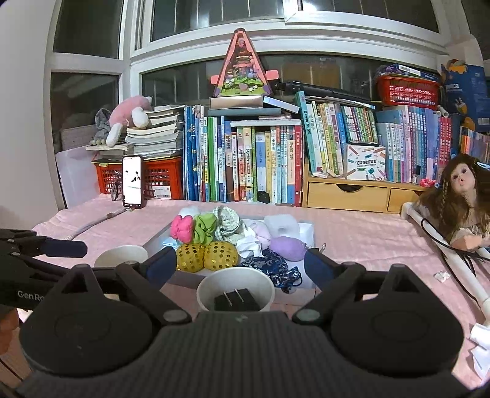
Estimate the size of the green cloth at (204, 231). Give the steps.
Real size ≈ 5.5 cm
Edges: (203, 244), (206, 213)
Size in the image = √((206 - 203)² + (244 - 213)²) = 31 px
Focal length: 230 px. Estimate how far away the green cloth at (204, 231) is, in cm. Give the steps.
Distance from the camera = focal length · real size / size in the image = 230 · 5.5 / 31 = 40.8 cm
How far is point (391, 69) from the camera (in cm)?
47.0
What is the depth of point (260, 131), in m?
0.645
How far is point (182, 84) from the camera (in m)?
0.909
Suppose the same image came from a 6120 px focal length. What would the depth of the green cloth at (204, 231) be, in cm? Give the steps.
Distance from the camera = focal length · real size / size in the image = 6120 · 5.5 / 31 = 1085.8 cm
